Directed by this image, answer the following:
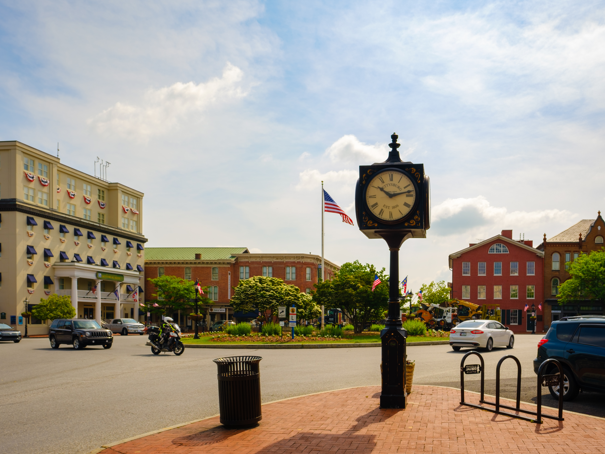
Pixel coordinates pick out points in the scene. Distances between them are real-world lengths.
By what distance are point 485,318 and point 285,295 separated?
20.2 m

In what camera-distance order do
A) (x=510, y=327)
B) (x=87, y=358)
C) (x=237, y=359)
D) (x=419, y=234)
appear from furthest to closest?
(x=510, y=327), (x=87, y=358), (x=419, y=234), (x=237, y=359)

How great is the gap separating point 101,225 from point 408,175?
6160 centimetres

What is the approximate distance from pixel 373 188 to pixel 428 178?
1.01m

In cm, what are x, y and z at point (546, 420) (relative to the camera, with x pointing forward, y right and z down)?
(793, 377, 299)

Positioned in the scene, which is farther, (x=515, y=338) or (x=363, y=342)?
(x=515, y=338)

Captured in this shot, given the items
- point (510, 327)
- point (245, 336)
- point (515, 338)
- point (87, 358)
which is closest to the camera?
point (87, 358)

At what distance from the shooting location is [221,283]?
76483 mm

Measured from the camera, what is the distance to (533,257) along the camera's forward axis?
217ft

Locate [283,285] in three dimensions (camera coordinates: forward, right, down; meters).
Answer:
(41.68, -1.51, 4.62)

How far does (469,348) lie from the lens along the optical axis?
77.4ft

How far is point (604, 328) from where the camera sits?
9472 millimetres

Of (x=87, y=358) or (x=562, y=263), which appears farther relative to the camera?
(x=562, y=263)

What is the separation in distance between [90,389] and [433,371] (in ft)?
30.1

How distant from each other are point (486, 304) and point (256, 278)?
37567 mm

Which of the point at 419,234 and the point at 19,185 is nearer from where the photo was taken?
the point at 419,234

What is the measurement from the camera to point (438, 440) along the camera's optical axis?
6.83 metres

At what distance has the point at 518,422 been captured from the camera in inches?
309

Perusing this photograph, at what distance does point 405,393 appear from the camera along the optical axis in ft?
29.3

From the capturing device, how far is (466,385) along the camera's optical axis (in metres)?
12.1

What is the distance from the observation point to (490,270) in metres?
66.9

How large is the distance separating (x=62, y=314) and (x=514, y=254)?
5283cm

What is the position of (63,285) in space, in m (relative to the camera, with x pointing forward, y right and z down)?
(58.28, -26.17, 6.47)
